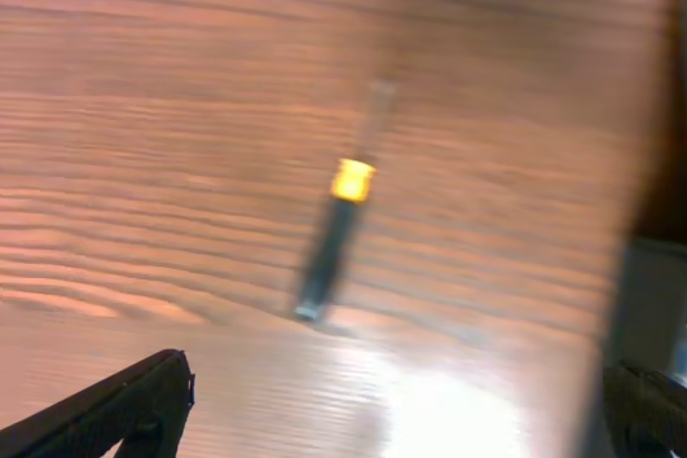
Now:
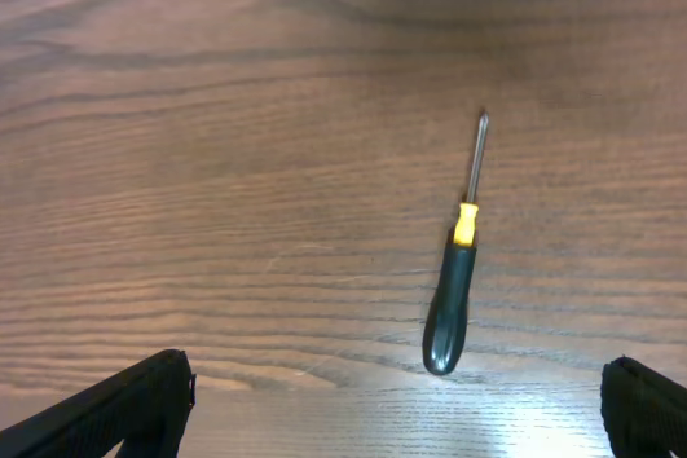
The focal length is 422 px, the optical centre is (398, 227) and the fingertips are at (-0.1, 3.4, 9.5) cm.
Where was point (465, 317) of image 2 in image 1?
[339, 271]
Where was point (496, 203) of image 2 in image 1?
[383, 165]
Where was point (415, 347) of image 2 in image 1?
[289, 294]
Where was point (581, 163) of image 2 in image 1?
[467, 141]
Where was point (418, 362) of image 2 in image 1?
[289, 309]
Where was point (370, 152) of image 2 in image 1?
[273, 96]
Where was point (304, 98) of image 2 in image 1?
[215, 31]
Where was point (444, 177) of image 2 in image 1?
[339, 133]
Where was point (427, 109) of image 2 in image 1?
[332, 64]
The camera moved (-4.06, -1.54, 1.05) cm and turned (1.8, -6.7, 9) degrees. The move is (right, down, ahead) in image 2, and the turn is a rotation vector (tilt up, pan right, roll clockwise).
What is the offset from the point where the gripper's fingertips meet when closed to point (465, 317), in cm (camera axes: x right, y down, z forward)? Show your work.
Same point in image 1: (339, 271)
Lens distortion: small
Corrected for the turn = (339, 271) rotated by (-1.8, 6.7, -9) degrees = (397, 289)
Shift in x = 397 - 465 = -68 px
Pixels from centre = 397 - 398 = -1 px
Depth = (focal length * move right - pixels from centre * move ahead) / shift = (422 * (-4.06) - (-1) * 1.05) / (-68) = (-1713.32 - (-1.05)) / (-68) = -1712.27 / (-68) = 25.2 cm
Right of the camera = (x - centre x) * depth / focal length = (465 - 398) * 25.2 / 422 = 4.0 cm
Down from the camera = (y - centre y) * depth / focal length = (317 - 227) * 25.2 / 422 = 5.4 cm
From the fingertips = (right, down, depth) - fingertips = (4.0, 5.4, 25.2) - (-0.1, 3.4, 9.5) = (4.1, 2.0, 15.7) cm
Is that point where the fingertips would close? no
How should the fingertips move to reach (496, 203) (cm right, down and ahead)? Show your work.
Same point in image 1: (383, 165)
Lens distortion: small
Corrected for the turn = (383, 165) rotated by (-1.8, 6.7, -9) degrees = (424, 178)
Shift in x = 424 - 496 = -72 px
Pixels from centre = 424 - 398 = 26 px
Depth = (focal length * move right - pixels from centre * move ahead) / shift = (422 * (-4.06) - 26 * 1.05) / (-72) = (-1713.32 - 27.3) / (-72) = -1740.62 / (-72) = 24.2 cm
Right of the camera = (x - centre x) * depth / focal length = (496 - 398) * 24.2 / 422 = 5.6 cm
Down from the camera = (y - centre y) * depth / focal length = (203 - 227) * 24.2 / 422 = -1.4 cm
From the fingertips = (right, down, depth) - fingertips = (5.6, -1.4, 24.2) - (-0.1, 3.4, 9.5) = (5.7, -4.8, 14.7) cm
Is that point where the fingertips would close? no
